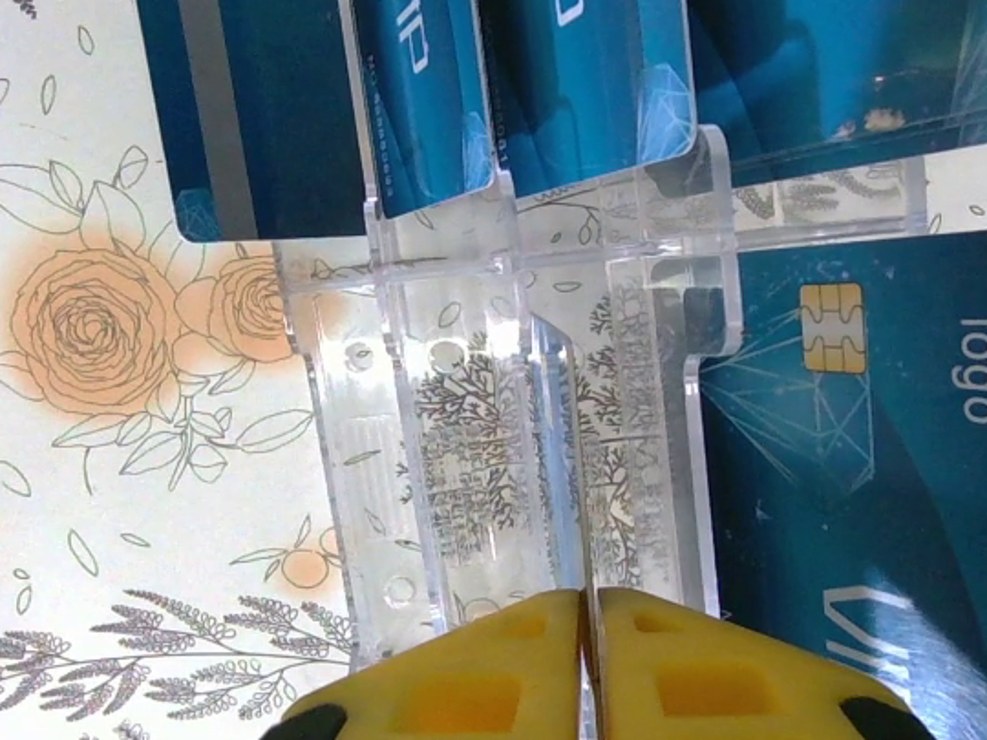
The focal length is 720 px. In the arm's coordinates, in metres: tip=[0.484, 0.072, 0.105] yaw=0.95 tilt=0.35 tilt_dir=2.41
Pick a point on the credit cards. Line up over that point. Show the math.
Credit cards: at (869, 22)
Going straight down, the gripper lands at: (570, 458)
Gap right in the picture ≈ 0.029 m
Gap up in the picture ≈ 0.071 m
Picture right, in the arm's axes = (cos(yaw), sin(yaw)) = (cos(0.95), sin(0.95)) = (0.582, 0.813)
Picture up, in the arm's axes = (-sin(yaw), cos(yaw)) = (-0.813, 0.582)
Move = gap right × picture right + gap up × picture up = 0.029 × (0.582, 0.813) + 0.071 × (-0.813, 0.582) = (-0.041, 0.065) m
New position = tip + move = (0.484, 0.072) + (-0.041, 0.065) = (0.443, 0.137) m
Length of the move = √((-0.041)² + 0.065²) = 0.077 m
Lined up already (within 0.02 m)? 0.077 ≥ 0.02, so no
